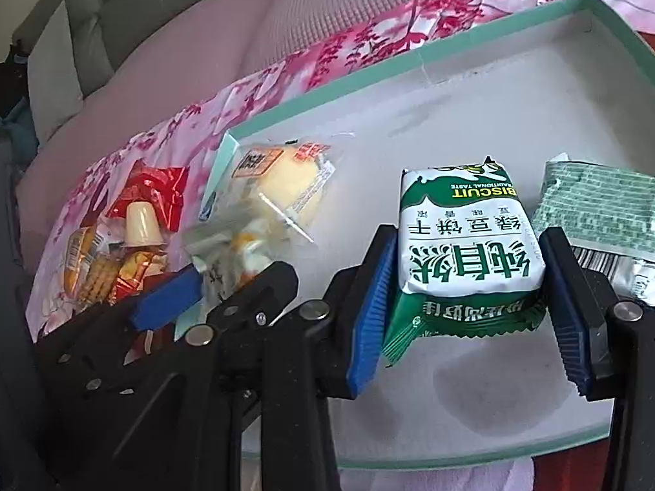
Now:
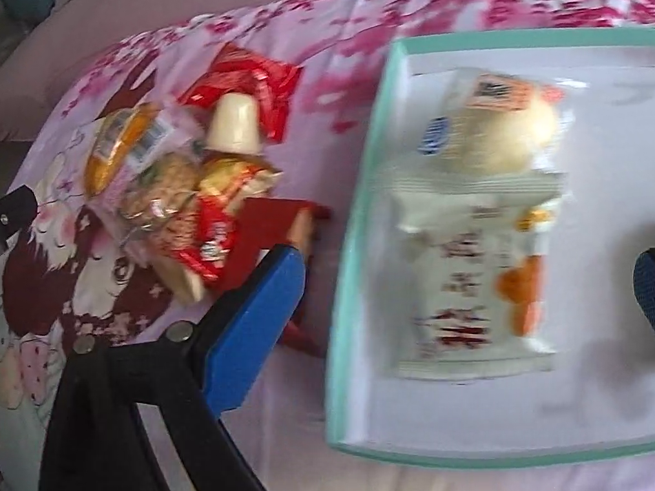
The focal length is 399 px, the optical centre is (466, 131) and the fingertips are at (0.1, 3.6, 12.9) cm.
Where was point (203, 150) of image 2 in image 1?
[123, 248]
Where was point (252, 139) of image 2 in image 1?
[155, 233]
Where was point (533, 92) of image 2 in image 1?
[286, 155]
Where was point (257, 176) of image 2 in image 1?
[153, 260]
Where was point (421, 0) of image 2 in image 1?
[270, 81]
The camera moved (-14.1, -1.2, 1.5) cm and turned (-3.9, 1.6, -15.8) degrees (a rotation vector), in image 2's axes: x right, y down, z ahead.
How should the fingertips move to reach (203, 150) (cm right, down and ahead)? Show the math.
Match in image 1: (123, 248)
Lens distortion: too large to triangulate
Depth by eye ≈ 20.3 cm
Right of the camera ≈ -15.9 cm
Down from the camera ≈ 1.1 cm
From the fingertips = (right, down, depth) - fingertips = (-15.9, 1.1, 20.3) - (0.1, 3.6, 12.9) = (-16.0, -2.5, 7.4) cm
Between the fingers? no
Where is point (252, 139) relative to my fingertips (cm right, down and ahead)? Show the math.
Match in image 1: (155, 233)
Lens distortion: too large to triangulate
Depth by eye ≈ 22.4 cm
Right of the camera ≈ -13.4 cm
Down from the camera ≈ 0.5 cm
From the fingertips = (right, down, depth) - fingertips = (-13.4, 0.5, 22.4) - (0.1, 3.6, 12.9) = (-13.5, -3.1, 9.5) cm
Between the fingers? no
